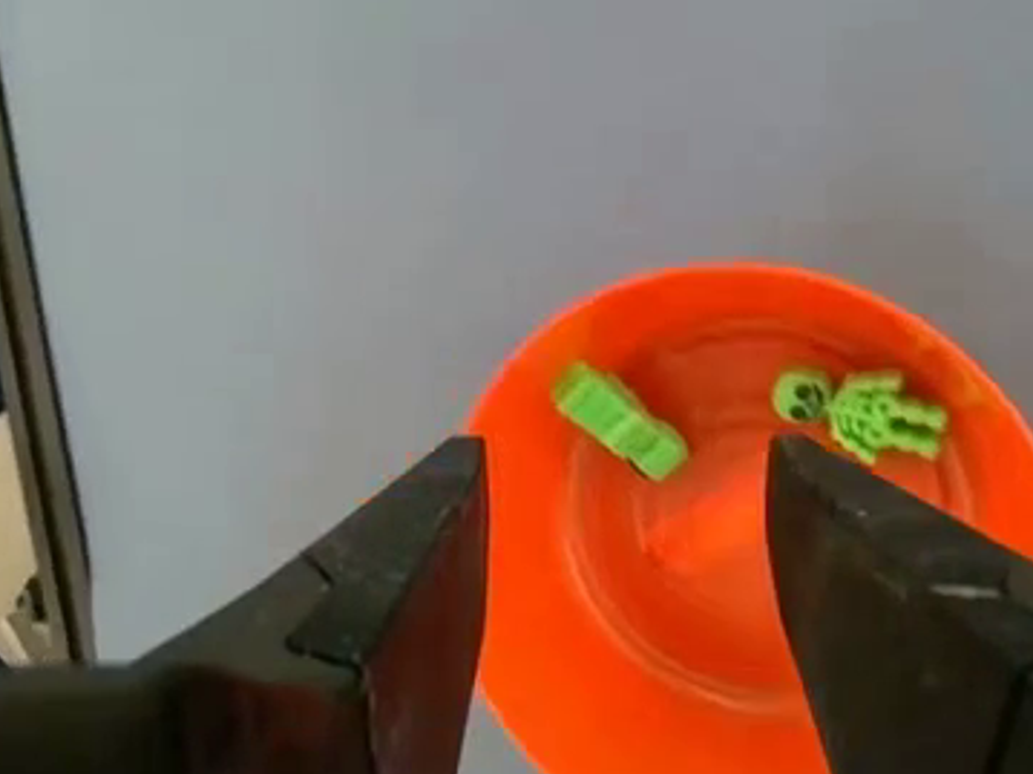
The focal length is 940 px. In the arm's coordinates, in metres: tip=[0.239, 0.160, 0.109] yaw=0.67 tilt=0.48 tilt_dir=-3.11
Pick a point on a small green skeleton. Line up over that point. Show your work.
Small green skeleton: at (597, 401)
Going straight down, the gripper lands at: (775, 371)
Offset right in the picture ≈ -0.034 m
Offset up in the picture ≈ -0.005 m
Picture right, in the arm's axes = (cos(yaw), sin(yaw)) = (cos(0.67), sin(0.67)) = (0.784, 0.621)
Picture up, in the arm's axes = (-sin(yaw), cos(yaw)) = (-0.621, 0.784)
Move = offset right · picture right + offset up · picture up = -0.034 · (0.784, 0.621) + (-0.005) · (-0.621, 0.784) = (-0.024, -0.025) m
Goal = tip + move = (0.239, 0.160) + (-0.024, -0.025) = (0.215, 0.135) m
Distance to move = √((-0.024)² + (-0.025)²) = 0.035 m
Lined up before the move (within 0.02 m)? 0.035 ≥ 0.02, so no
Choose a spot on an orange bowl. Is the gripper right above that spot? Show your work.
Orange bowl: at (637, 666)
Going straight down, the gripper lands at: (775, 371)
Offset right in the picture ≈ -0.031 m
Offset up in the picture ≈ -0.073 m
Picture right, in the arm's axes = (cos(yaw), sin(yaw)) = (cos(0.67), sin(0.67)) = (0.784, 0.621)
Picture up, in the arm's axes = (-sin(yaw), cos(yaw)) = (-0.621, 0.784)
Move = offset right · picture right + offset up · picture up = -0.031 · (0.784, 0.621) + (-0.073) · (-0.621, 0.784) = (0.021, -0.076) m
Goal = tip + move = (0.239, 0.160) + (0.021, -0.076) = (0.260, 0.084) m
Distance to move = √(0.021² + (-0.076)²) = 0.079 m
Lined up (within 0.02 m)? 0.079 ≥ 0.02, so no
